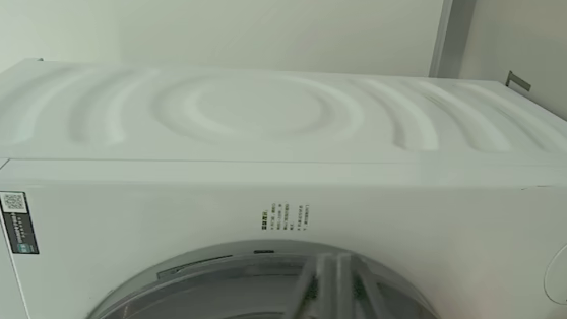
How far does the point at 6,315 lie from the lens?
405mm

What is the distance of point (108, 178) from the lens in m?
0.375

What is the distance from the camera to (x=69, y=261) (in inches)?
15.36

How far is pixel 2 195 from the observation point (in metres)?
0.371

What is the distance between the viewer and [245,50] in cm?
94.4

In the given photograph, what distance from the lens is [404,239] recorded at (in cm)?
40.4

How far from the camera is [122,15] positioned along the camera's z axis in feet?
2.949

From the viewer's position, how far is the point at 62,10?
2.898 feet

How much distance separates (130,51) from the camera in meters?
0.926

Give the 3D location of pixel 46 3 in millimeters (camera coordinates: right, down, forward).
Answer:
(-391, -254, 877)

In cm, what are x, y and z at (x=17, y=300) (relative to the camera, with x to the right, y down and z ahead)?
(-21.4, 11.3, 40.0)
